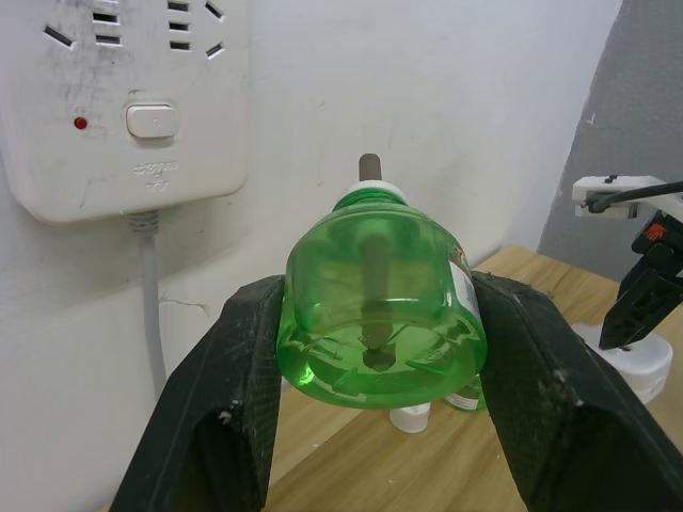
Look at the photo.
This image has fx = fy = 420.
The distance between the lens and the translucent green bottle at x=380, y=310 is 76mm.
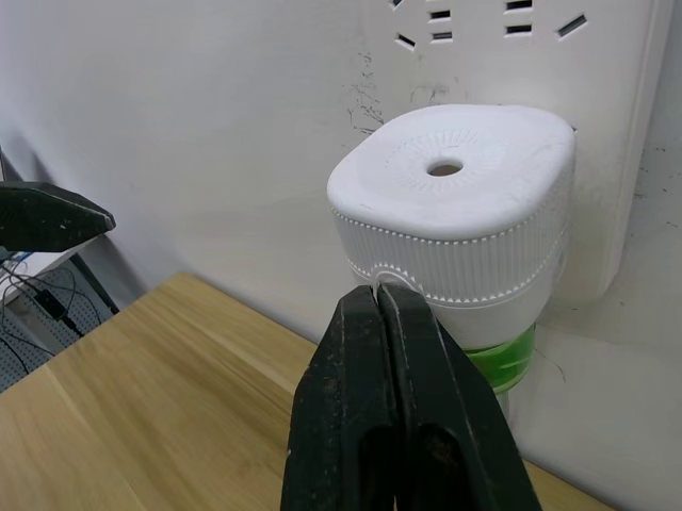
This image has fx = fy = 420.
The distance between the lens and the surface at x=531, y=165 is 89mm.
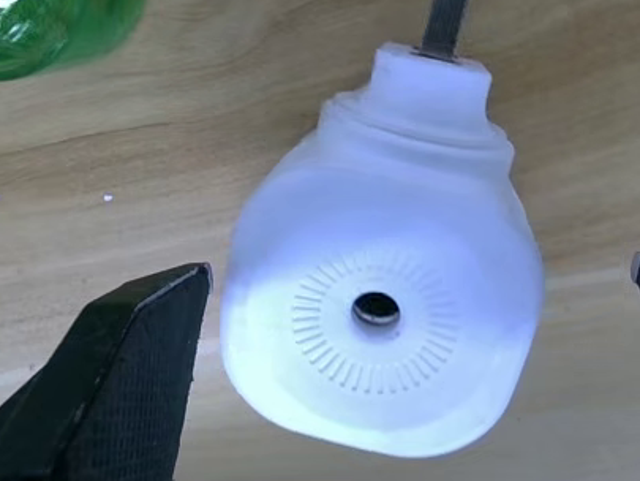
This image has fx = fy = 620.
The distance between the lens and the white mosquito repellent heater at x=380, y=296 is 102mm.
